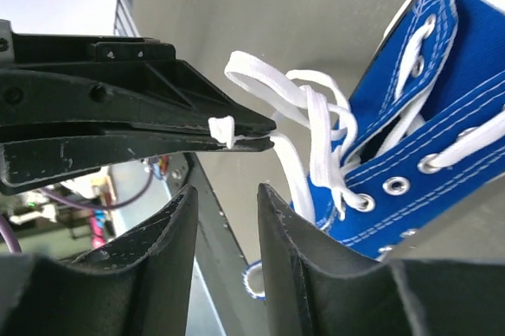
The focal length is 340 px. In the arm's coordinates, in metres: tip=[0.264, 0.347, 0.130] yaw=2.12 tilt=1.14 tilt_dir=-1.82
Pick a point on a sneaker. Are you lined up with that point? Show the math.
Sneaker: at (461, 107)
Spot straight below the gripper: (297, 177)
Offset right in the image: about 0.066 m
Offset up in the image: about 0.039 m
Image right, in the arm's axes = (cos(yaw), sin(yaw)) = (cos(2.12), sin(2.12)) = (-0.522, 0.853)
Image up, in the arm's axes = (-sin(yaw), cos(yaw)) = (-0.853, -0.522)
Move = offset right * image right + offset up * image up = 0.066 * (-0.522, 0.853) + 0.039 * (-0.853, -0.522) = (-0.068, 0.036) m
New position = tip + move = (0.264, 0.347) + (-0.068, 0.036) = (0.196, 0.383) m
Distance to move = sqrt((-0.068)^2 + 0.036^2) = 0.077 m
Lined up (within 0.02 m)? 0.077 >= 0.02, so no
